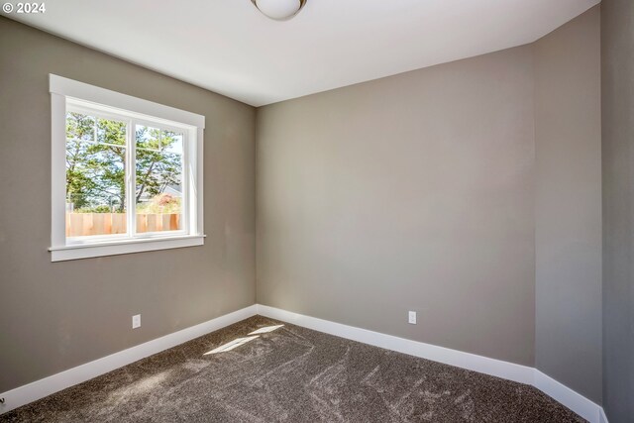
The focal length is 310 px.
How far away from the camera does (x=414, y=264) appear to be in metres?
2.95

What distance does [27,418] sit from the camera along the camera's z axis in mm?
2035

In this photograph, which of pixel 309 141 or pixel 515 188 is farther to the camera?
pixel 309 141

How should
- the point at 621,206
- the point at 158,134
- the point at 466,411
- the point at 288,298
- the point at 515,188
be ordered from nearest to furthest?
the point at 621,206, the point at 466,411, the point at 515,188, the point at 158,134, the point at 288,298

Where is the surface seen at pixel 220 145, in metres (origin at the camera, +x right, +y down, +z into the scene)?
(-1.11, -0.76, 3.61)

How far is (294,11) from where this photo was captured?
1.95 metres

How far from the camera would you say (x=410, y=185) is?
2953mm

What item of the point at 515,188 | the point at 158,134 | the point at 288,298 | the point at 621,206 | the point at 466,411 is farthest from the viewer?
the point at 288,298

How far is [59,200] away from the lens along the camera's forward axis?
2.36 meters

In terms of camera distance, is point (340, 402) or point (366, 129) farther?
point (366, 129)

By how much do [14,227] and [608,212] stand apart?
3.84 meters

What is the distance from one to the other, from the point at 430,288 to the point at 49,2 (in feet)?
11.5

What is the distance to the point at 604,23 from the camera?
1896 mm

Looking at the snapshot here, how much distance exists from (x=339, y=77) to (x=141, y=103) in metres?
1.87

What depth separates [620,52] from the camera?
1.69 meters

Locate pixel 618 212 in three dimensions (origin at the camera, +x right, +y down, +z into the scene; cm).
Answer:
(166, 1, 172)

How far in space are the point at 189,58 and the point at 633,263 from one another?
10.8 feet

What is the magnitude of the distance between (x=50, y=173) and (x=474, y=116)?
11.0ft

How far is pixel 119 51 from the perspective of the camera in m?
2.57

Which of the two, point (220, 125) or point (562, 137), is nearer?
point (562, 137)

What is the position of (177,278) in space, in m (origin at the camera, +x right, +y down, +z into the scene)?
(-1.42, 0.69, 3.20)

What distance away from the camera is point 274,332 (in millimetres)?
3479

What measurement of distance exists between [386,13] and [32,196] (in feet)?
9.09
